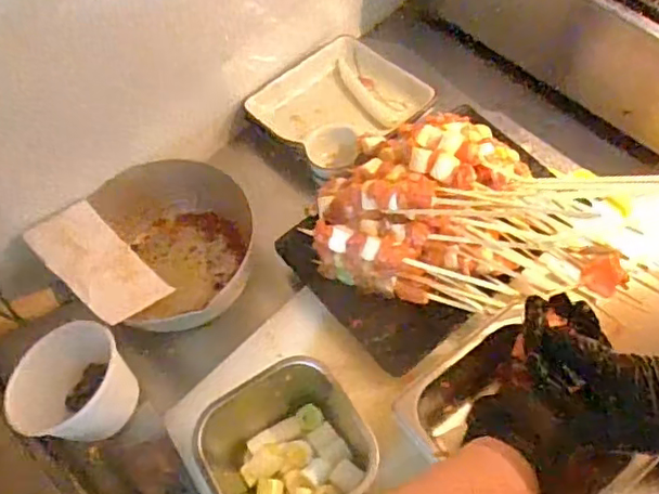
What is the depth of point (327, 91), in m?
0.81
